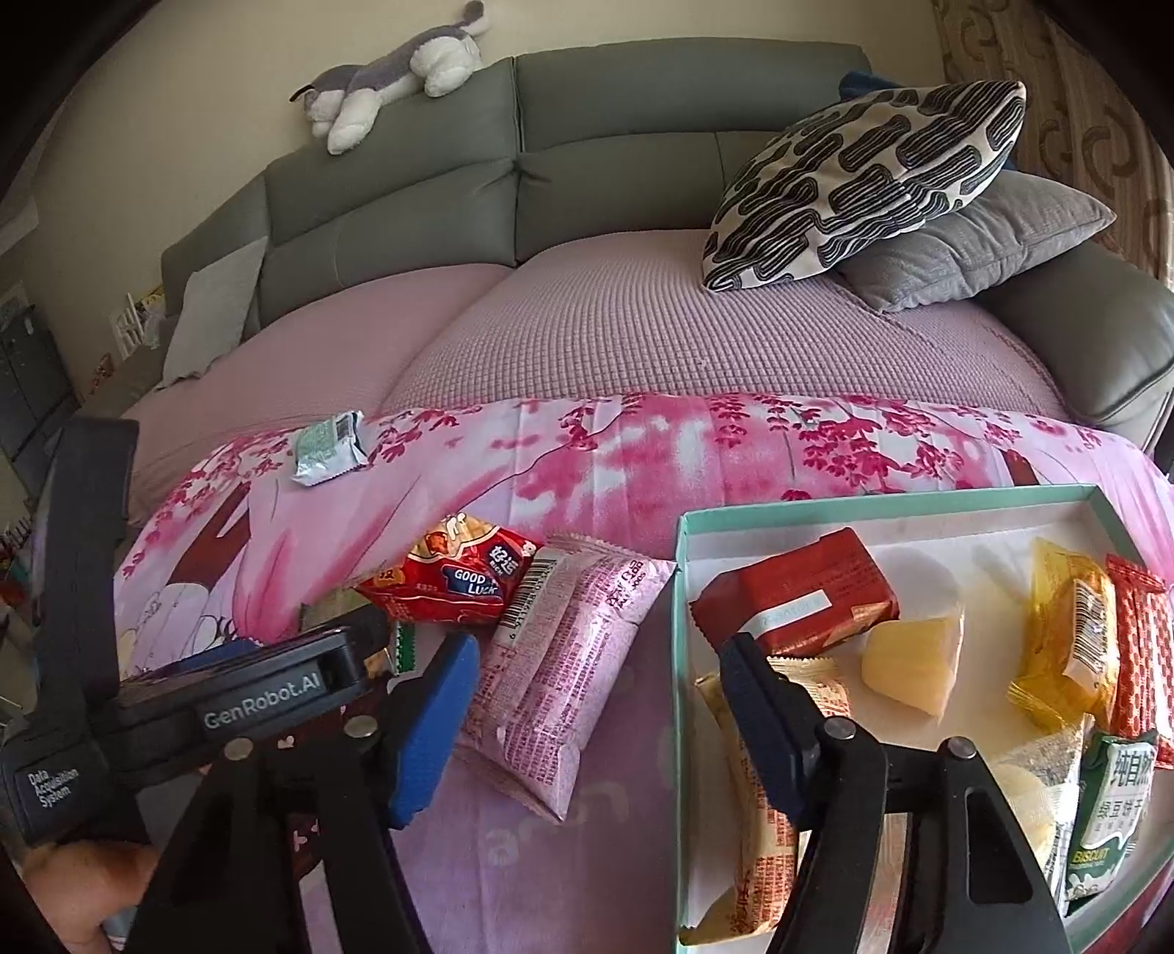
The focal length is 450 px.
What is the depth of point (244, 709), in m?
0.08
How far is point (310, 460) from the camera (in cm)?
27.7
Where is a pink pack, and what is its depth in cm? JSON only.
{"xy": [564, 634], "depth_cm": 14.4}
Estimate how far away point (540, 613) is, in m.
0.15
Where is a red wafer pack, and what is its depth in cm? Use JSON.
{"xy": [462, 571], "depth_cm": 16.2}
